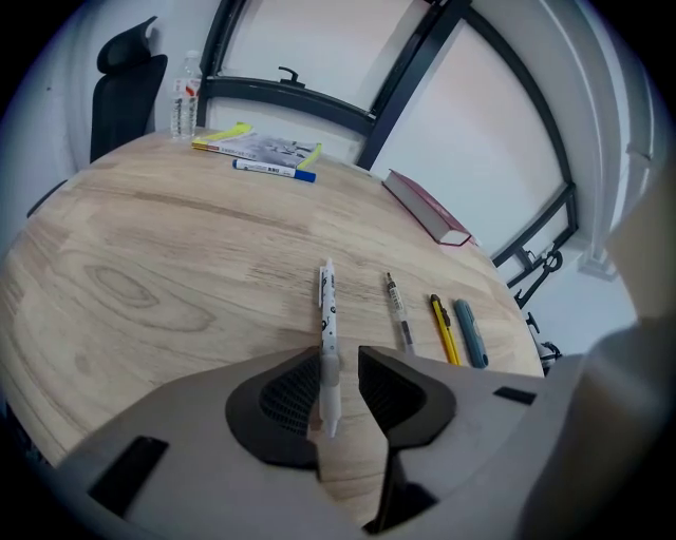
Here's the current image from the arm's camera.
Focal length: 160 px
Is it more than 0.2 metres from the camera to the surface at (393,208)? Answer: Yep.
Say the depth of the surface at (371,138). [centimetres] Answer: 61.5 centimetres.
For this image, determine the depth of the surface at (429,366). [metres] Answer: 0.061 metres.
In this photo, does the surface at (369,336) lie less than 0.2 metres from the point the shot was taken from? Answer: Yep.
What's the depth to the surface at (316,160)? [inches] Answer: 14.7 inches.
